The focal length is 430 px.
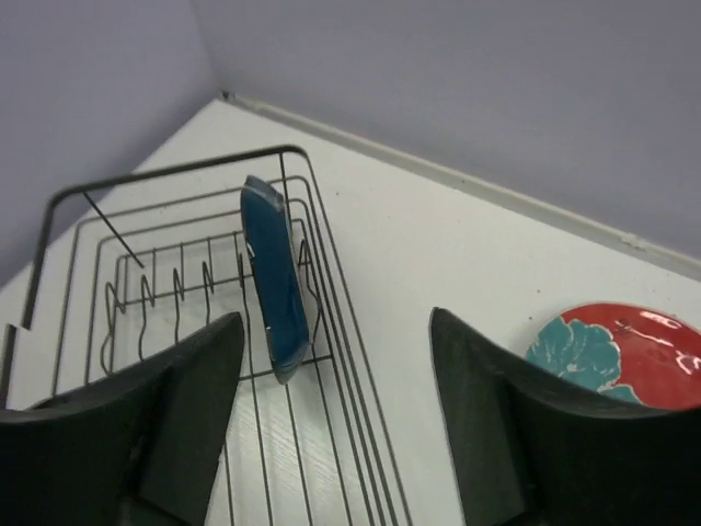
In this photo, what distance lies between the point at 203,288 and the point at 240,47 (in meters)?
0.351

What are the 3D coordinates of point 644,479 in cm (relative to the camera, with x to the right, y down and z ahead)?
(3.0, 2.2, 4.5)

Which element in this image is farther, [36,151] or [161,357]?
[36,151]

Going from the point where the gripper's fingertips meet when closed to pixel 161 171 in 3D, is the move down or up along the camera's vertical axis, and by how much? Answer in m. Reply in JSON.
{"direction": "up", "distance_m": 0.111}

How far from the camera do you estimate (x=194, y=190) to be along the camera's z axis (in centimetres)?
54.8

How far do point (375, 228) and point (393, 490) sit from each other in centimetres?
27.4

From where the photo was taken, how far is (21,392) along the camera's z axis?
0.411 metres

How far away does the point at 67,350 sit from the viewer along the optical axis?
1.423ft

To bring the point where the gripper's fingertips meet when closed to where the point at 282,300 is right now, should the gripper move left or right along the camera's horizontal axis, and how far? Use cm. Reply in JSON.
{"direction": "left", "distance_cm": 4.5}

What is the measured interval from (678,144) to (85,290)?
2.021 ft

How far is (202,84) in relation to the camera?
25.48 inches

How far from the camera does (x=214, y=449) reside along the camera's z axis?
0.114 metres

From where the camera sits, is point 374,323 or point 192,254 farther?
point 192,254

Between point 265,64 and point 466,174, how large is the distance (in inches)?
12.36

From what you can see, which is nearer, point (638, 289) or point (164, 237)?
point (638, 289)

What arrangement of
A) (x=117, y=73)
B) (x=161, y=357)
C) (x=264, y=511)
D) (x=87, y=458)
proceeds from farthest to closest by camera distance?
(x=117, y=73), (x=264, y=511), (x=161, y=357), (x=87, y=458)

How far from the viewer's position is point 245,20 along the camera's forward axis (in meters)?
0.553

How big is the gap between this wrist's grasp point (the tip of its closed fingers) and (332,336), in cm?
28.4

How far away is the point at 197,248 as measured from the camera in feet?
1.630

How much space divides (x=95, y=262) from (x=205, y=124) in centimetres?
25.3

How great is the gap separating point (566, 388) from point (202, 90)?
693 millimetres

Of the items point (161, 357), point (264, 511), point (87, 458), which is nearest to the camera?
point (87, 458)

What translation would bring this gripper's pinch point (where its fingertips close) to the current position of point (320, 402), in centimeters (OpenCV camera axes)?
(-2.4, 10.4, 24.1)

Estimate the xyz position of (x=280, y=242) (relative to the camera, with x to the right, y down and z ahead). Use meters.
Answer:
(-0.053, -0.017, 0.321)

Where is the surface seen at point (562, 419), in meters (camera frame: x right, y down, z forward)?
(0.028, 0.021, 0.058)

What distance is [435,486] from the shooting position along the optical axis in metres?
0.356

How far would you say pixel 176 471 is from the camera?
0.091 meters
